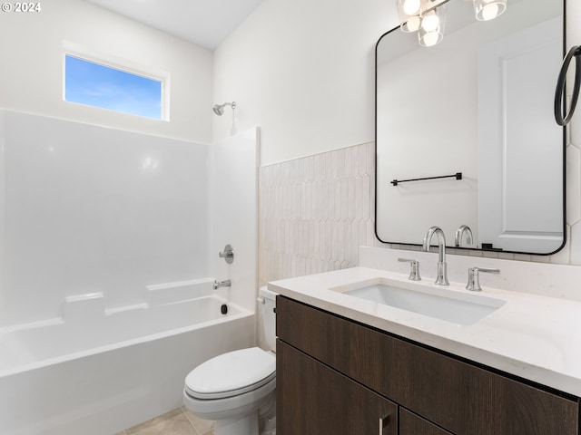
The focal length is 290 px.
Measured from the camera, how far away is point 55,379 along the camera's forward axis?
1.46 meters

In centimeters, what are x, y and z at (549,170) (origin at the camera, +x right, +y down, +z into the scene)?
(83, -15, 93)

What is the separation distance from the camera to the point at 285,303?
1.04 metres

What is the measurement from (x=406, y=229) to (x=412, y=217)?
0.06 m

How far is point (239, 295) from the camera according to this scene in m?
2.35

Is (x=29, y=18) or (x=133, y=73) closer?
(x=29, y=18)

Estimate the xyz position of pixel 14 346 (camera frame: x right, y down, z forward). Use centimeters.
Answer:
(-175, 82, 184)

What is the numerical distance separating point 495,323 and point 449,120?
2.65ft

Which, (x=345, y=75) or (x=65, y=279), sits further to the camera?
(x=65, y=279)

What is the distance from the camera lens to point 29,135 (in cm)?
203

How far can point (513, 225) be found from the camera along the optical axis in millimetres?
1002

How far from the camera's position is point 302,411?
38.0 inches

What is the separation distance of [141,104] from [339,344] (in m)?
2.68

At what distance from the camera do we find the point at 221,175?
269 centimetres

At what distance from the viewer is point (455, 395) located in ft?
1.94

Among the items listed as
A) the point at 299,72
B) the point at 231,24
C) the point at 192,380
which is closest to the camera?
the point at 192,380

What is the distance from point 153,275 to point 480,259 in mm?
2385

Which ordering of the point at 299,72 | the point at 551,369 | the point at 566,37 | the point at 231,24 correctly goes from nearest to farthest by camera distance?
the point at 551,369, the point at 566,37, the point at 299,72, the point at 231,24

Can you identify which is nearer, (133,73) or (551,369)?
(551,369)

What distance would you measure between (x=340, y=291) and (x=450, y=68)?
0.99m

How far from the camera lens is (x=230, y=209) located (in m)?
2.53

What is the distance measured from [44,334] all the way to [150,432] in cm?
105

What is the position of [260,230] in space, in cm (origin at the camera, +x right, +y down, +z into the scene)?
(-22, 10, 219)
